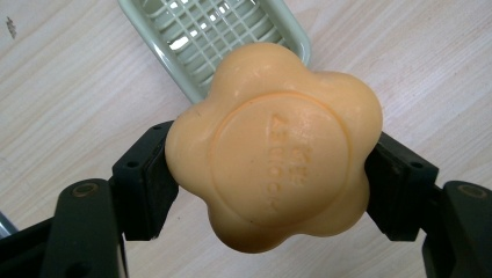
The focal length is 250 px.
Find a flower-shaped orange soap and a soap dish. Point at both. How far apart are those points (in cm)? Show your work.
Flower-shaped orange soap: at (270, 144), depth ≈ 6.8 cm
Soap dish: at (192, 30), depth ≈ 18.3 cm
Offset across the image ≈ 9.3 cm
Depth offset = 18.3 − 6.8 = 11.5 cm
Total distance = √(offset across the image² + depth offset²) = √(9.3² + 11.5²) = 14.8 cm
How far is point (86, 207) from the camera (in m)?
0.063
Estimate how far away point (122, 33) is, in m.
0.192
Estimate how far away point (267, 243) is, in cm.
7.9
